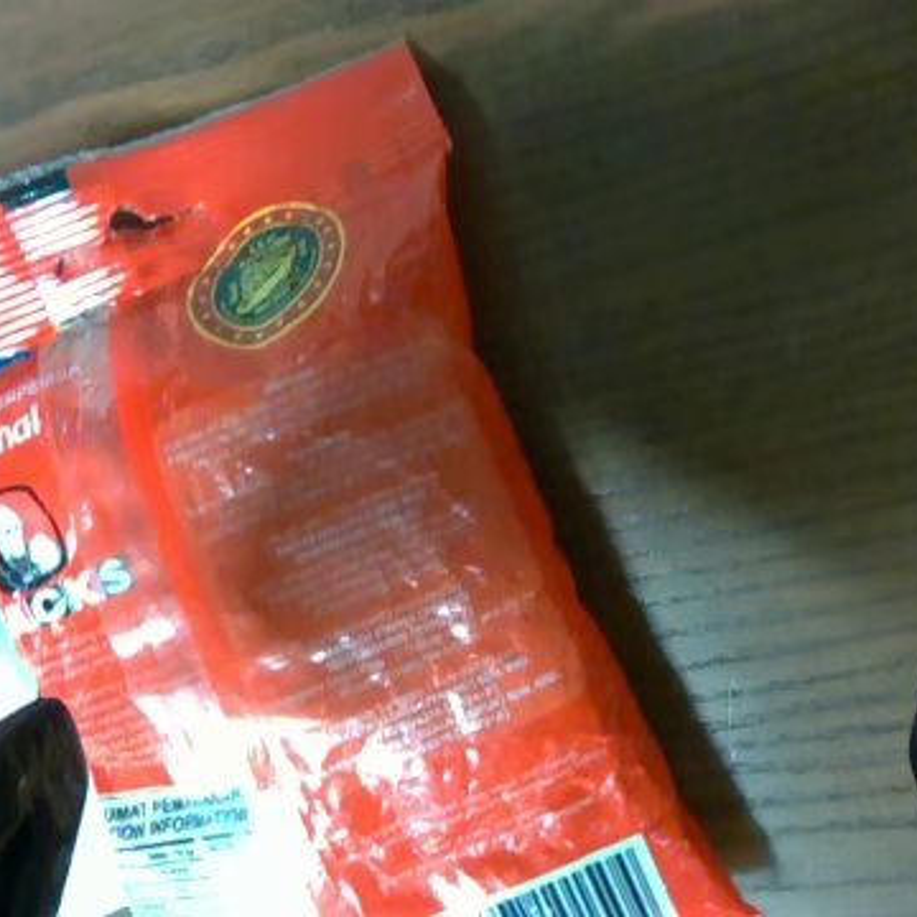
Prompt: Would the hand remain short of the red-and-white pack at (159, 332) following a 40 mm forward move along its axis? True or false?
Response: True.

Prompt: Determine the left-right offset of the red-and-white pack from the fingertips. I need it in millimeters. A rough figure will do.
Response: left by 51

Prompt: How much higher or lower than the tool line is the red-and-white pack, as seen by the wrist camera? I need it in millimeters. A rough figure will do.
Response: up by 34

